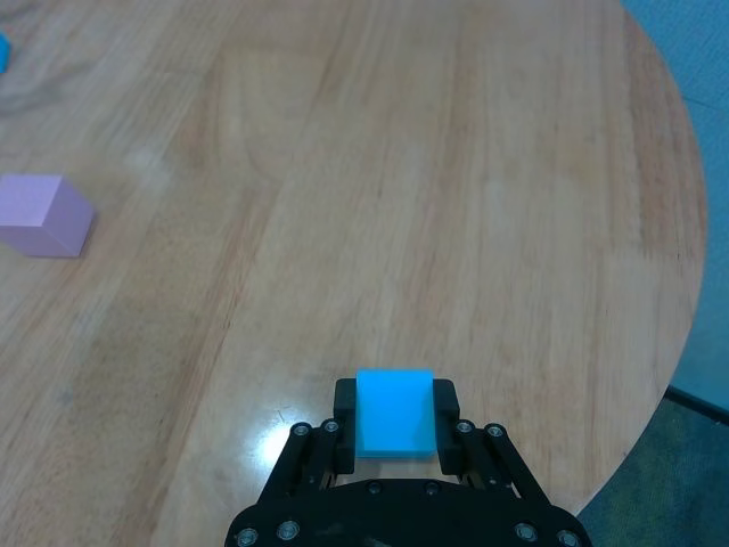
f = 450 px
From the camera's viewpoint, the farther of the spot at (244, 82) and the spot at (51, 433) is the spot at (244, 82).
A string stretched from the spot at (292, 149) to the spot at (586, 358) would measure 19.3 cm.
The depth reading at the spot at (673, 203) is 24.6 cm.
